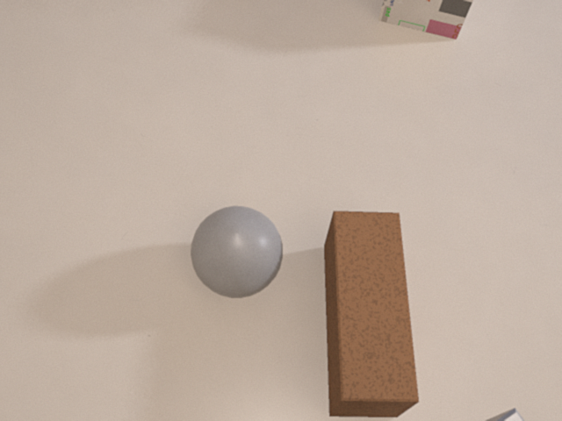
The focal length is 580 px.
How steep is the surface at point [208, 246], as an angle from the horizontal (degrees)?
Approximately 38 deg.
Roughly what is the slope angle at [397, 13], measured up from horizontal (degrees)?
Approximately 90 deg.
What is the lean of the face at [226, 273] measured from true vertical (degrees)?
Approximately 39 deg.
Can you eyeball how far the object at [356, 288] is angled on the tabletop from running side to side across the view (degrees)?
Approximately 90 deg.
